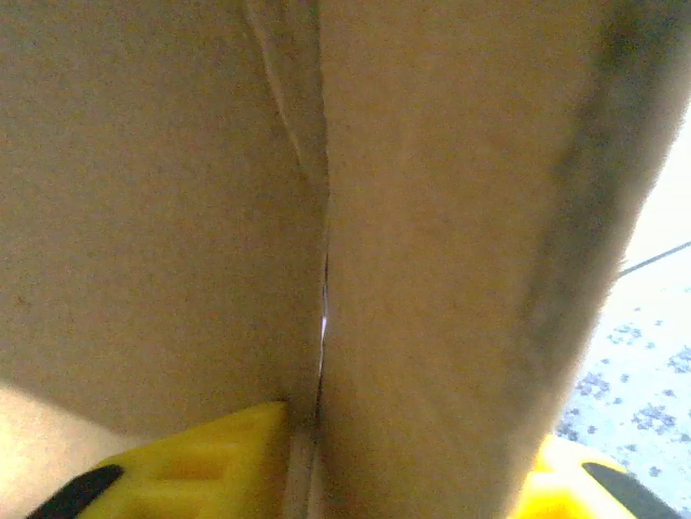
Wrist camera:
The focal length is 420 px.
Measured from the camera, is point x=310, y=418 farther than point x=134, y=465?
Yes
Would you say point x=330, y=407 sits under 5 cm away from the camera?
No
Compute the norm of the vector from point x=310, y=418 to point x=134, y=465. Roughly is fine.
4 cm
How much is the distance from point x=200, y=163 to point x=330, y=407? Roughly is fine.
6 cm
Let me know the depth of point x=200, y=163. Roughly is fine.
9 cm
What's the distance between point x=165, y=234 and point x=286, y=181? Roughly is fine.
3 cm
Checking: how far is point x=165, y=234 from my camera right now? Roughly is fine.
9 cm
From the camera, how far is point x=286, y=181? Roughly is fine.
9 cm
